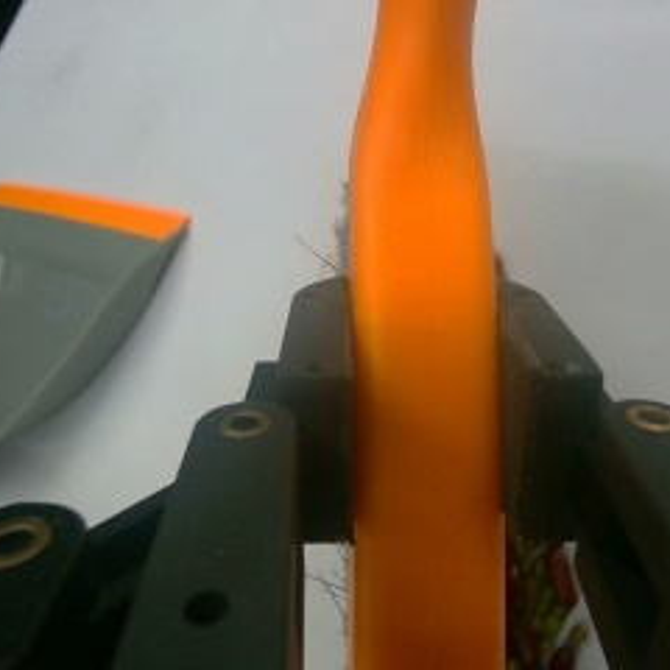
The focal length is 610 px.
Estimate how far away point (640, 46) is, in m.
0.201
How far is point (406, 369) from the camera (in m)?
0.082
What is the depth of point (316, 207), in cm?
24.5
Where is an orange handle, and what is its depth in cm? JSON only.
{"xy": [428, 562], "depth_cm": 8.3}
